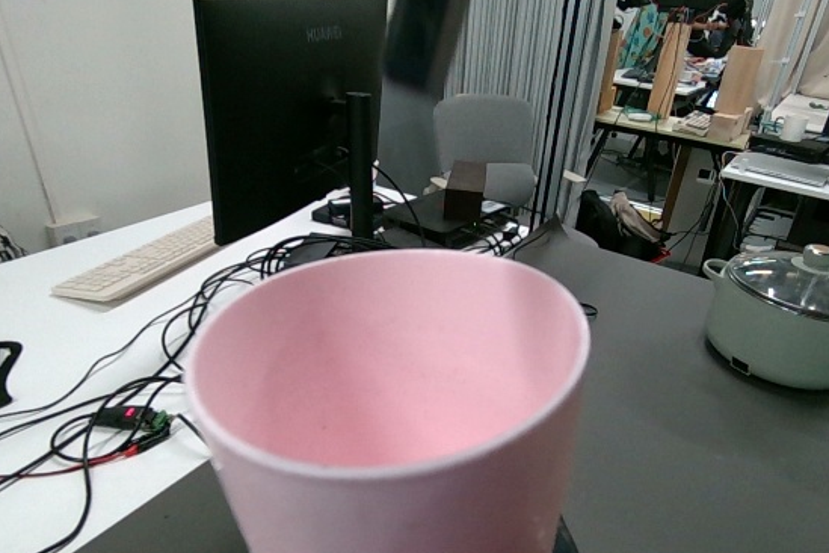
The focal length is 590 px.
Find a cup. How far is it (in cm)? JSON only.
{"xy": [385, 395], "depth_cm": 14.3}
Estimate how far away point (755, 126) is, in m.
2.471
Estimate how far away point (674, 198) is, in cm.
291.0
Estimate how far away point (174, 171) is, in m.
2.387
